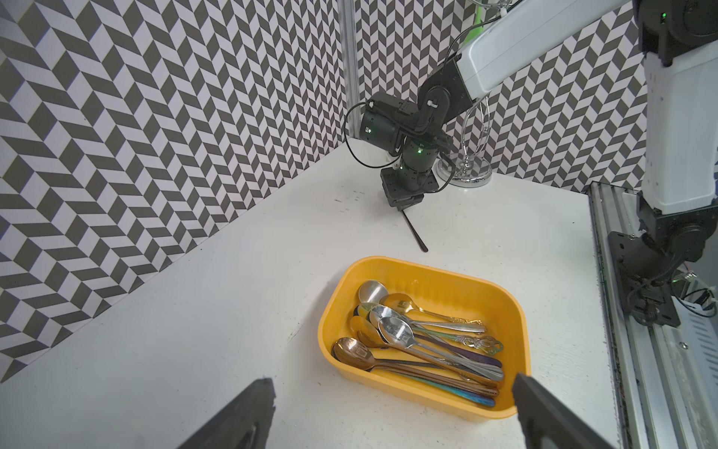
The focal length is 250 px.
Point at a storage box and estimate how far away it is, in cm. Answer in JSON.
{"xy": [450, 293], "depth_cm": 37.5}
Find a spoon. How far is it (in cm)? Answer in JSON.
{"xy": [397, 301], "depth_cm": 38.6}
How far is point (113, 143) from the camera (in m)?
0.361
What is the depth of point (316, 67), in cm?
65.6
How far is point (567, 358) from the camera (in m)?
0.339
